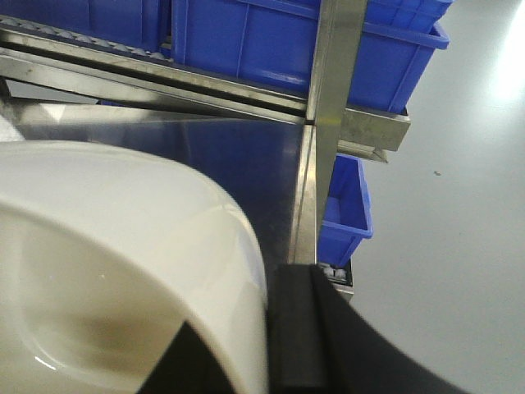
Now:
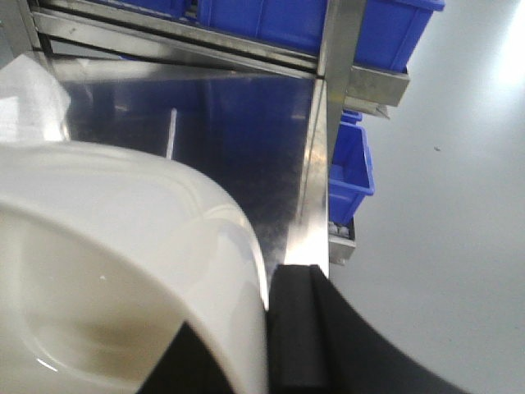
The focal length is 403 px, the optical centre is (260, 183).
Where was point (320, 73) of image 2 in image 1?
[309, 117]
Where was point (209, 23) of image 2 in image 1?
[184, 61]
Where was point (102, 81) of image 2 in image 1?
[60, 131]
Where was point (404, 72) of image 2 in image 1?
[404, 114]
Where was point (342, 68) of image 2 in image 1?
[334, 111]
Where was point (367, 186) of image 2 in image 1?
[364, 228]
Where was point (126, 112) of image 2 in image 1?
hidden
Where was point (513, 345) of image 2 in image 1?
out of view
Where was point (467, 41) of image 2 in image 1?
[465, 58]
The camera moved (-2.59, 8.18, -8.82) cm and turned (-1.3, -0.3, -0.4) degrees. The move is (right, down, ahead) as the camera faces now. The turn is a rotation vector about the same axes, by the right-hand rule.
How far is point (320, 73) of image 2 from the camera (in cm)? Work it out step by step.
In image 1: (309, 117)
Lens distortion: small
Without the rotation = (309, 117) rotated by (1.3, 0.3, 0.4) degrees = (312, 108)
Parallax in y = 108 - 73 = 35 px
Pixels from centre = 108 - 183 = -75 px
Depth = (focal length * move down - pixels from centre * move ahead) / parallax = (403 * 8.18 - (-75) * (-8.82)) / 35 = (3296.54 - 661.5) / 35 = 2635.04 / 35 = 75.3 cm
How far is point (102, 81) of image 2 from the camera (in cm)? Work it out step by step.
In image 1: (60, 131)
Lens distortion: small
Without the rotation = (60, 131) rotated by (1.3, 0.3, 0.4) degrees = (62, 120)
Parallax in x = 62 - 102 = -40 px
Pixels from centre = 62 - 260 = -198 px
Depth = (focal length * move right - pixels from centre * move ahead) / parallax = (403 * (-2.59) - (-198) * (-8.82)) / (-40) = (-1043.77 - 1746.36) / (-40) = -2790.13 / (-40) = 69.8 cm
